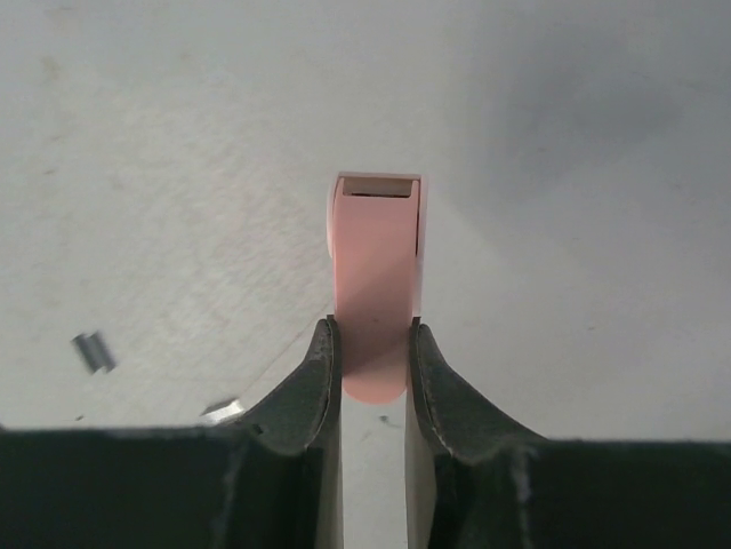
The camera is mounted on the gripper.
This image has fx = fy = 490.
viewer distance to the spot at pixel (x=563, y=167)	7.4 inches
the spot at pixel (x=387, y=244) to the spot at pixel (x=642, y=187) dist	4.6 inches
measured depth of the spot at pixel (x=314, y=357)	4.3 inches
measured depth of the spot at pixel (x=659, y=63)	6.5 inches
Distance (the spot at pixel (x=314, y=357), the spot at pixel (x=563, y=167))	5.2 inches
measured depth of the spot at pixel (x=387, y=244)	5.2 inches
